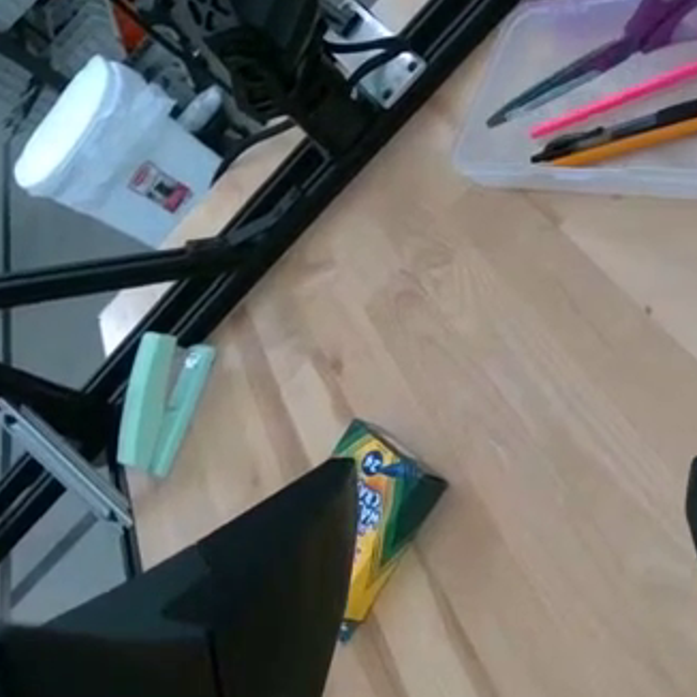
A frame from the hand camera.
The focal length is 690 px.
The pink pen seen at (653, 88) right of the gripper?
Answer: yes
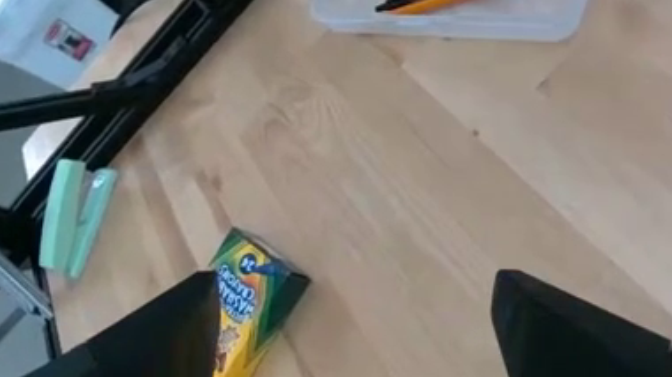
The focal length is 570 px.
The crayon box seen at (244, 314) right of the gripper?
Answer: no
